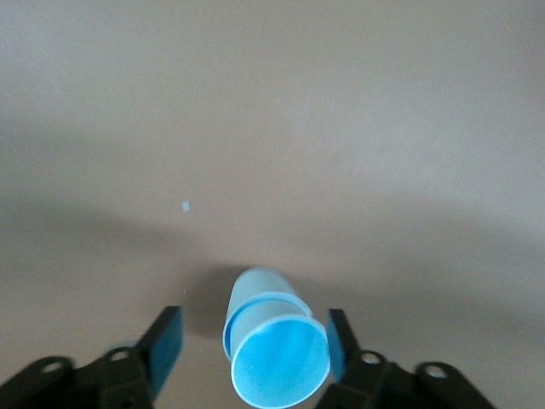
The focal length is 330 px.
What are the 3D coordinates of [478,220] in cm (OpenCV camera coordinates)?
(22.7, 1.4, 36.6)

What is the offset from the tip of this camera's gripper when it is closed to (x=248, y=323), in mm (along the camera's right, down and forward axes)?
(-8, 18, 65)

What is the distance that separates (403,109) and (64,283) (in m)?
0.371

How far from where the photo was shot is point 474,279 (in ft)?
1.251

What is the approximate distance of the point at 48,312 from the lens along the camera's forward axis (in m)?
0.316

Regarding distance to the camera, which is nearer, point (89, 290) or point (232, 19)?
point (232, 19)

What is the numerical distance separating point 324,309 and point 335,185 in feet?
0.447

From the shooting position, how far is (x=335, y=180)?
33.2 centimetres

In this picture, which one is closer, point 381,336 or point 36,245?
point 36,245

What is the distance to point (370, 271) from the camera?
358 mm

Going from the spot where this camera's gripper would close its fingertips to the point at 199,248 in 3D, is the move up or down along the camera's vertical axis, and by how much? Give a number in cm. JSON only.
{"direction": "up", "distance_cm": 2.3}

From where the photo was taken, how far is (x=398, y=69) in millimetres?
319

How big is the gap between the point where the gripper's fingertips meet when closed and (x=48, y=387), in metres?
0.089

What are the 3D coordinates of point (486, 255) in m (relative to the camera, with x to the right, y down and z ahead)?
(0.243, 0.054, 0.377)

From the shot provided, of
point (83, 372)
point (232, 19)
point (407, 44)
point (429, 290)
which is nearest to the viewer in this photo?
point (83, 372)

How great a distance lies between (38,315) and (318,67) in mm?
357

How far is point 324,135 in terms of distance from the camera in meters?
0.322

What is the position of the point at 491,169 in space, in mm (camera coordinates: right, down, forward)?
(236, -42, 356)

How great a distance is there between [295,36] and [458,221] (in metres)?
0.259

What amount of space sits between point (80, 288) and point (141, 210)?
0.320 feet

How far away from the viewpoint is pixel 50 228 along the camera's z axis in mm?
301

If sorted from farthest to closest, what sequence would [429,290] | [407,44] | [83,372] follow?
[429,290] > [407,44] > [83,372]

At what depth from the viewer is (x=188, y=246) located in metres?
0.324

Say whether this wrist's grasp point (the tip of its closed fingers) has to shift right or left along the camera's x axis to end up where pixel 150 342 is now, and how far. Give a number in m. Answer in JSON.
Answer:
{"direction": "left", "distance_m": 0.036}

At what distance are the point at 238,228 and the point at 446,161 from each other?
0.750 feet

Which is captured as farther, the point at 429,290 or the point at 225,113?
the point at 429,290

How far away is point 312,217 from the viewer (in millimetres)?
337
